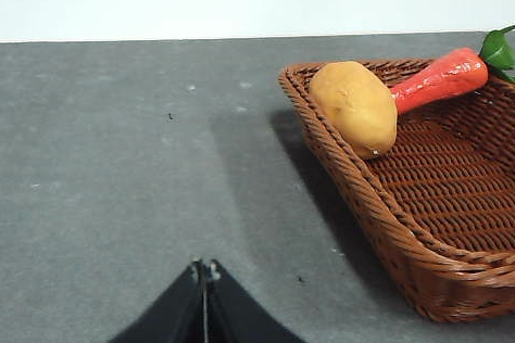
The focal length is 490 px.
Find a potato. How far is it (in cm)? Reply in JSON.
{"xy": [350, 94], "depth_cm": 38.2}
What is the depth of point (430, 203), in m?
0.358
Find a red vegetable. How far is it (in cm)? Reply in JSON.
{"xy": [459, 73], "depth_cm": 42.8}
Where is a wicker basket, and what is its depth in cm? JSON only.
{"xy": [449, 207], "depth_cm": 35.4}
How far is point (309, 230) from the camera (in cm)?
34.8
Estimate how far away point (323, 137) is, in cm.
34.0
